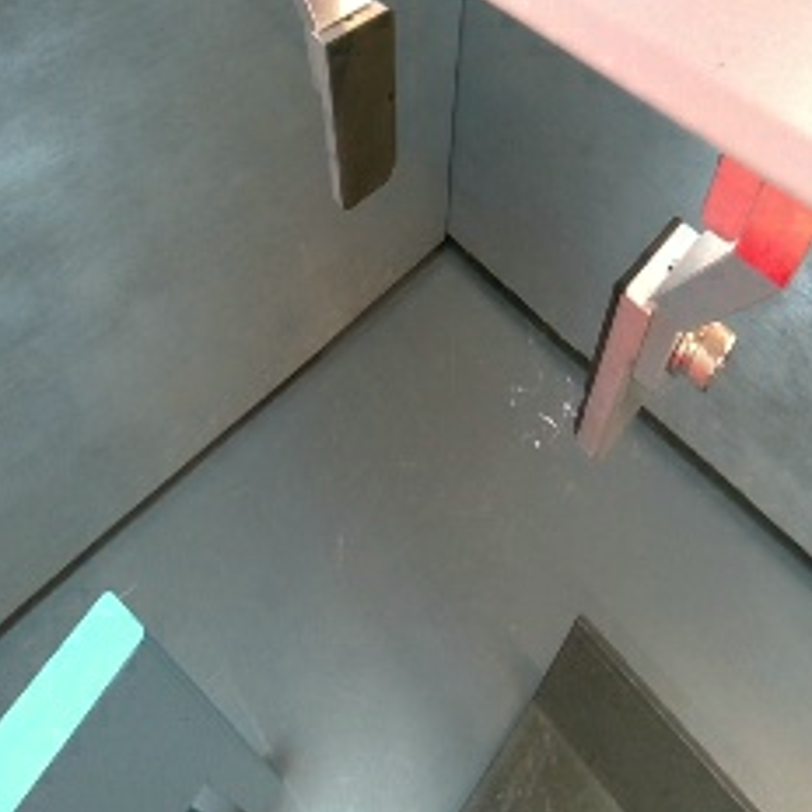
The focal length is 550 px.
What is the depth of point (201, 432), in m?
0.329
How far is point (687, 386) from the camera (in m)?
0.328
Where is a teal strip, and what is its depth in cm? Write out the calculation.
Location: (68, 708)
Edges: (26, 690), (74, 726)
Apparent size = sqrt((74 - 26)^2 + (726 - 690)^2) = 60 px
Actual size: about 1.4 cm
Depth = focal length * actual size / apparent size = 550 * 1.4 / 60 = 12.8 cm
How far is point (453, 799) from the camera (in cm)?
24.9
